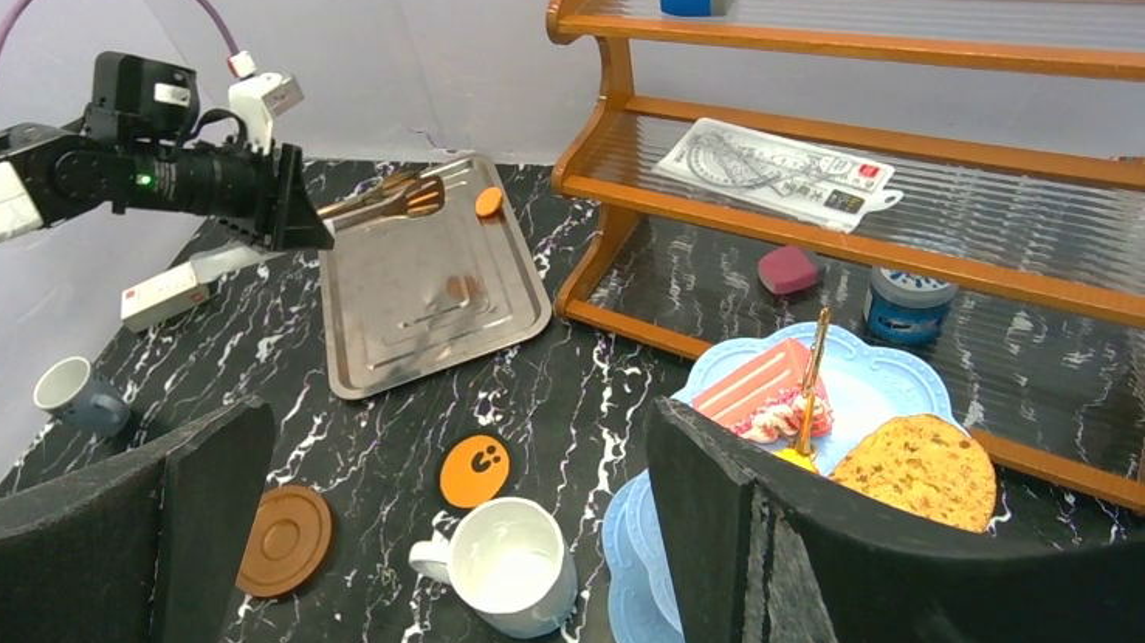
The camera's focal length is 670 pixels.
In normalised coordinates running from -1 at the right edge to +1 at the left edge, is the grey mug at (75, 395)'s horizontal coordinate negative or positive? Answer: Positive.
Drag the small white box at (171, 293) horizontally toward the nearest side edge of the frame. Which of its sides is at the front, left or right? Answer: Left.
